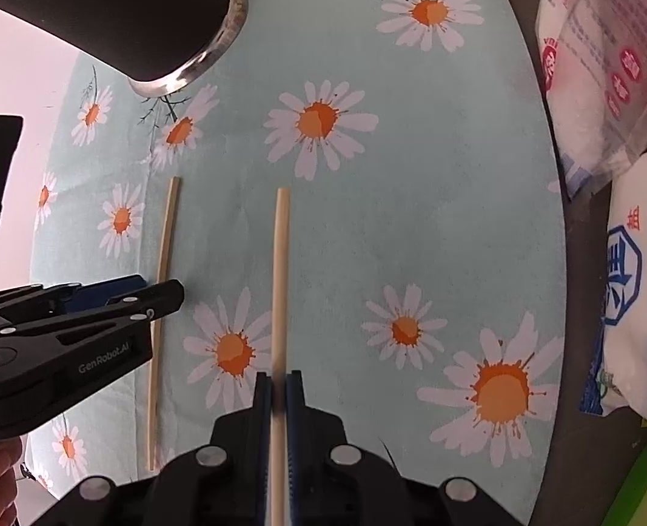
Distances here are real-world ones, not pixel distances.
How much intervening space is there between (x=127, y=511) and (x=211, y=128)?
213 mm

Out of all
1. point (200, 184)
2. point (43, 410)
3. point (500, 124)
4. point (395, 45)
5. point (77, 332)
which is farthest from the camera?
point (200, 184)

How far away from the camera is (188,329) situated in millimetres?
204

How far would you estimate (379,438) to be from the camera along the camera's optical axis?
15.9 centimetres

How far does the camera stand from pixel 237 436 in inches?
3.23

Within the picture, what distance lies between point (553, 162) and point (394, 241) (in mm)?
87

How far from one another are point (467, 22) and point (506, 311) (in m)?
0.155

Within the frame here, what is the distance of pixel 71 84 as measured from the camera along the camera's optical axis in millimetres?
308

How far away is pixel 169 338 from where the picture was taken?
20.8 cm

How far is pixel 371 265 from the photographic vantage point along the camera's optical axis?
0.172 metres

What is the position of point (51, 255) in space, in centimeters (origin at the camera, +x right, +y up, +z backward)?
(-24.5, 1.2, -27.2)

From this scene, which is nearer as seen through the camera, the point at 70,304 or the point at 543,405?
the point at 543,405

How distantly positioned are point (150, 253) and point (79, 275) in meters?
0.089

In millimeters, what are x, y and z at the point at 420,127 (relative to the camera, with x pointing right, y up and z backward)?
(49, 66, -170)

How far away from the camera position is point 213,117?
0.218 metres

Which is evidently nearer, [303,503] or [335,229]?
[303,503]

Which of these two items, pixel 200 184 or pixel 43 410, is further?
pixel 200 184

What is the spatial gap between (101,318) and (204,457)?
9.1cm

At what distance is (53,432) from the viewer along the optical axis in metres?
0.250

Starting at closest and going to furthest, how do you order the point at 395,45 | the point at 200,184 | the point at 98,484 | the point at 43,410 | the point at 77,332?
the point at 98,484 < the point at 43,410 < the point at 77,332 < the point at 395,45 < the point at 200,184

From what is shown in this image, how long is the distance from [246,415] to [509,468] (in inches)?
4.93

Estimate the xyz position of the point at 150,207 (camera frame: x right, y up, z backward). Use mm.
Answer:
(-114, 39, -228)

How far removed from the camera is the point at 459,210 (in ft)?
0.523
